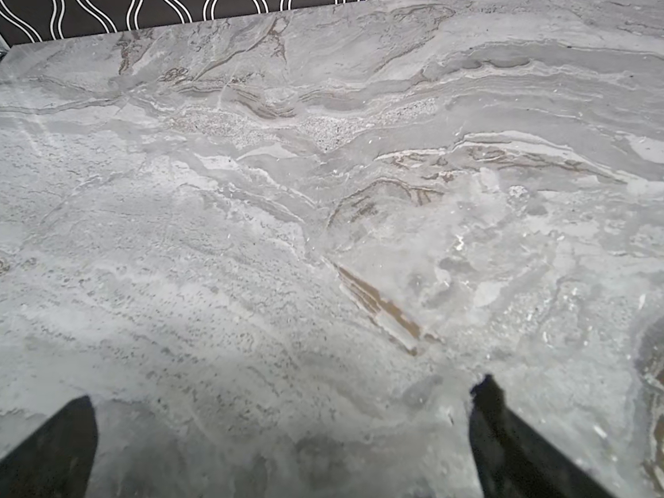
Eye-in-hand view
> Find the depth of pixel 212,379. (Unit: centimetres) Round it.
17 centimetres
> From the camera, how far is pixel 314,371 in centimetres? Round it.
17 centimetres
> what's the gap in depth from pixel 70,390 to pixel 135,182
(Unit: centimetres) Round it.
7 centimetres
